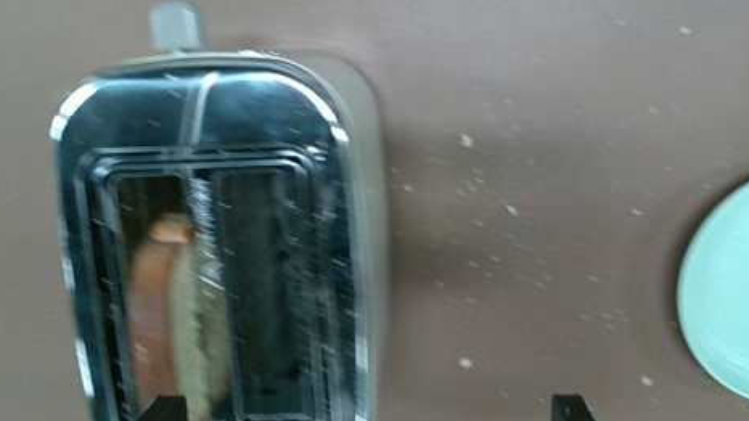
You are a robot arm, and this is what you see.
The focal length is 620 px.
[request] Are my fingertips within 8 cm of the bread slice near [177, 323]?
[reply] no
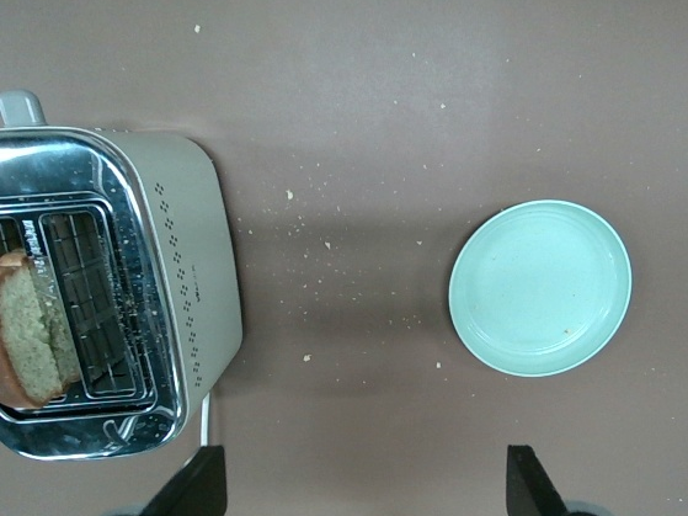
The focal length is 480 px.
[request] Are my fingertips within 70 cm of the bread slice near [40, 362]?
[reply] yes
